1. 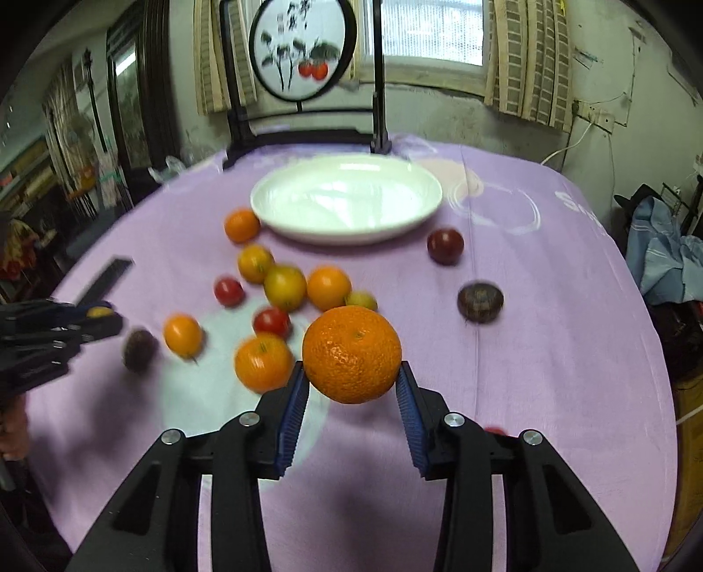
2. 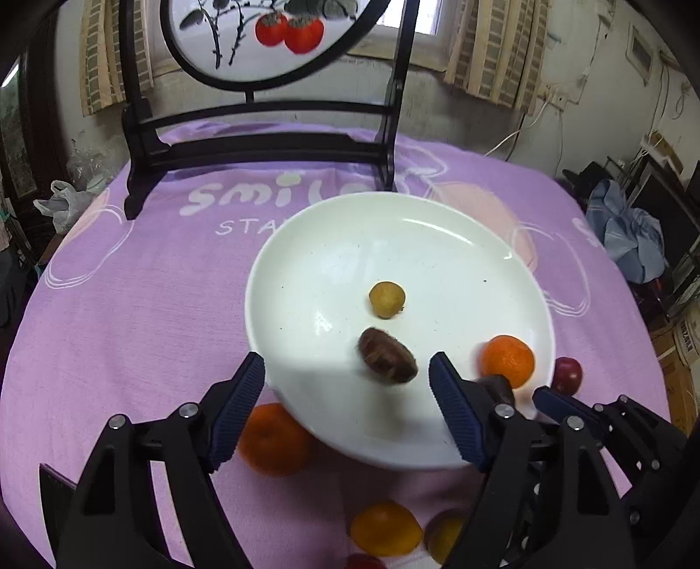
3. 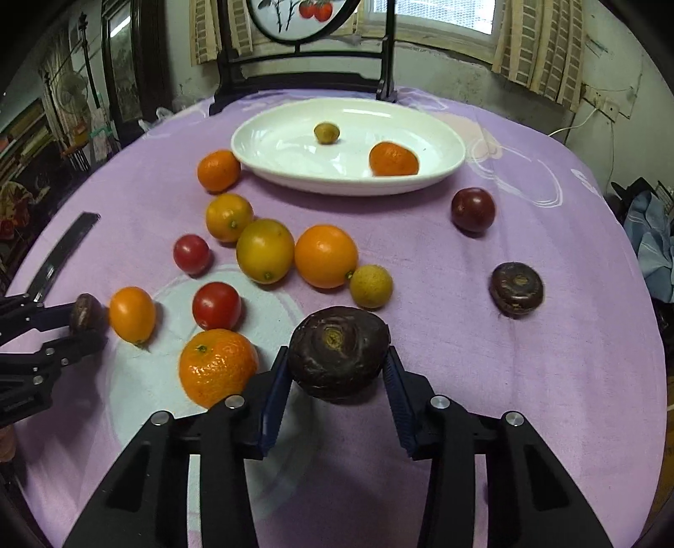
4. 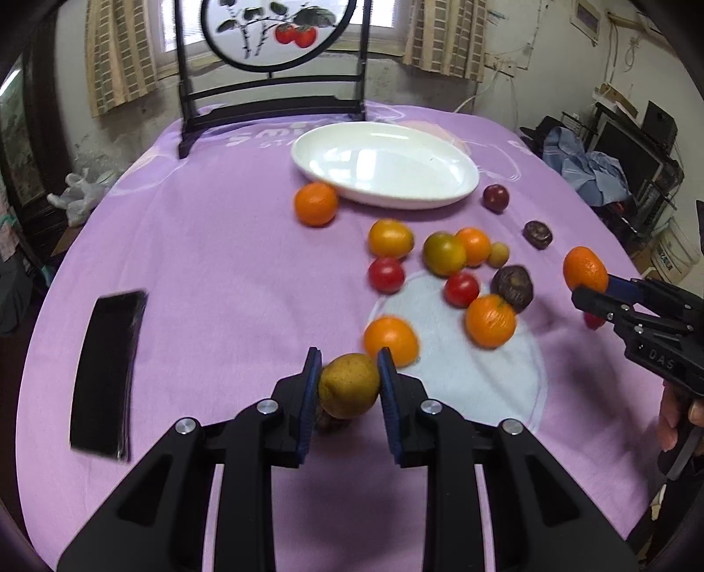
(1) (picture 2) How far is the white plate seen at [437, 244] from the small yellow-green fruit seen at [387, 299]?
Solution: Roughly 0.107 metres
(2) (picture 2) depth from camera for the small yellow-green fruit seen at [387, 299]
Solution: Roughly 0.196 metres
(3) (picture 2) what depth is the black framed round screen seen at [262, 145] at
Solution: Roughly 0.299 metres
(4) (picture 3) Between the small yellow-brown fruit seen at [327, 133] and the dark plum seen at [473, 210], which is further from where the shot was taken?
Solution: The small yellow-brown fruit
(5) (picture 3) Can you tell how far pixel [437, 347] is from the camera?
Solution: Roughly 0.141 metres
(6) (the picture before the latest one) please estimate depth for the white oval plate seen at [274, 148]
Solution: Roughly 0.265 metres
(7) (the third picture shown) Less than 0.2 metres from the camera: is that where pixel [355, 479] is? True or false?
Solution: True
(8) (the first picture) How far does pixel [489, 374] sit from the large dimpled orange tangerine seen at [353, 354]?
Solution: Roughly 0.135 metres
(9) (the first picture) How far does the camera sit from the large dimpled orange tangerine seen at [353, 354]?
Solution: Roughly 0.108 metres
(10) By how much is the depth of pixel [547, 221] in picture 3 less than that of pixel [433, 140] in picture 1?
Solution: 0.753 metres
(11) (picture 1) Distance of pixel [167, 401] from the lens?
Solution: Roughly 0.174 metres
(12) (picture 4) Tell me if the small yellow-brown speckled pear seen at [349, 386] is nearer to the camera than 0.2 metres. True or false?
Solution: True
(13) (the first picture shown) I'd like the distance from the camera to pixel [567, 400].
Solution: Roughly 0.156 metres
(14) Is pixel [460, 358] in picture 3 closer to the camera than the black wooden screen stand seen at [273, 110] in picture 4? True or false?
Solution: True
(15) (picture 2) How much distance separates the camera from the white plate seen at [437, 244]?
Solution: Roughly 0.264 metres
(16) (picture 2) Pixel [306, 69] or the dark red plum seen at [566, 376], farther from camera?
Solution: Pixel [306, 69]
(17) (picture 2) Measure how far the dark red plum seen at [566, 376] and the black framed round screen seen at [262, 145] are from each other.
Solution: Roughly 0.414 metres
